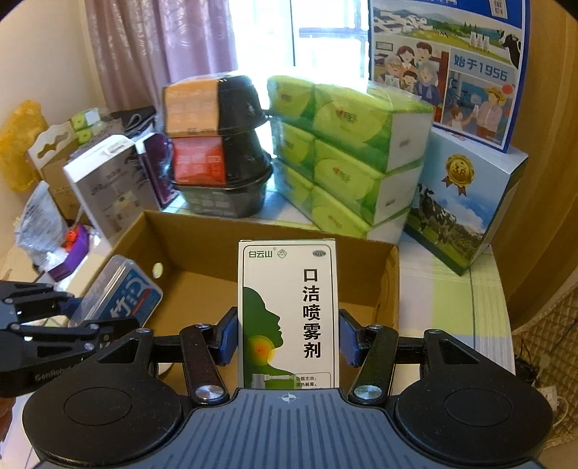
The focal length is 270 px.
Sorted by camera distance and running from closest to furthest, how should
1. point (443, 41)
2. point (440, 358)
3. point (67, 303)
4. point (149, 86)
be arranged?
1. point (440, 358)
2. point (67, 303)
3. point (443, 41)
4. point (149, 86)

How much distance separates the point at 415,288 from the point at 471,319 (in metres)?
0.106

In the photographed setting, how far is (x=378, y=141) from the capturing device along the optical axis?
27.3 cm

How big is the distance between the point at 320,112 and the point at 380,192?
0.438 feet

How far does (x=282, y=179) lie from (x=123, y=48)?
1.511m

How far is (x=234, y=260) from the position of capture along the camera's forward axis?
0.363m

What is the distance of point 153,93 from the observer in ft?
3.875

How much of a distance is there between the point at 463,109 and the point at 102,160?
0.570 metres

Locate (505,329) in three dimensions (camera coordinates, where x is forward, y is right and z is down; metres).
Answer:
(0.306, 0.338, 0.126)

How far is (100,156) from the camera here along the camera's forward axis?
376 mm

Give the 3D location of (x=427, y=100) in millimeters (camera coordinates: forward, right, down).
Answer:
(303, 196, -209)

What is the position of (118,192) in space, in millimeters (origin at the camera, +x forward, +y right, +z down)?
(417, -309, -102)

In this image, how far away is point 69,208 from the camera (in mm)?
907

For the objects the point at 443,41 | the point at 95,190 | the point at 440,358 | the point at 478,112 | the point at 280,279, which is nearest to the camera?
the point at 440,358

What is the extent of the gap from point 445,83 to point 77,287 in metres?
0.708

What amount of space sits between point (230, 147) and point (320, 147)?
14.4 cm

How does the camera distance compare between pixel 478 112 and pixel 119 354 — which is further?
pixel 478 112

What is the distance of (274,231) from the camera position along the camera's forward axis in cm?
30.2

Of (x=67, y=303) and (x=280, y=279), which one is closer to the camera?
(x=280, y=279)

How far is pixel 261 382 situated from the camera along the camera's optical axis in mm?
119

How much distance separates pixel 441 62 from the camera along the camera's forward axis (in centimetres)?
25.1

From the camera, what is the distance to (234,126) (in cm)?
37.4

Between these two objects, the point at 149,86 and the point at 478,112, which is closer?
the point at 478,112
